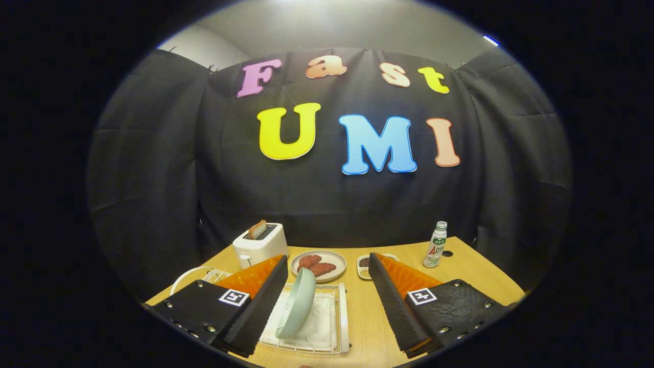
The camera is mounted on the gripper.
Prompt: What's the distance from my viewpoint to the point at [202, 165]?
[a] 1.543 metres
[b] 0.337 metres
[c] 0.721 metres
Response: c

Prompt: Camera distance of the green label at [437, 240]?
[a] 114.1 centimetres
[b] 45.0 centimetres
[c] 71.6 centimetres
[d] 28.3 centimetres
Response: b

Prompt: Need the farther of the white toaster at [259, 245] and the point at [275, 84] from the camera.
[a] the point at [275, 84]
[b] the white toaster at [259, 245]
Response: a

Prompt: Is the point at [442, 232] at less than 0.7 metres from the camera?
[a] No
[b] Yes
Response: b

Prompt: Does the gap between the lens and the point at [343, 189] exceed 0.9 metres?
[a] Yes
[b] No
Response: b

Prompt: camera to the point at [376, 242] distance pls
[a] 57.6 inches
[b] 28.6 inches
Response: b

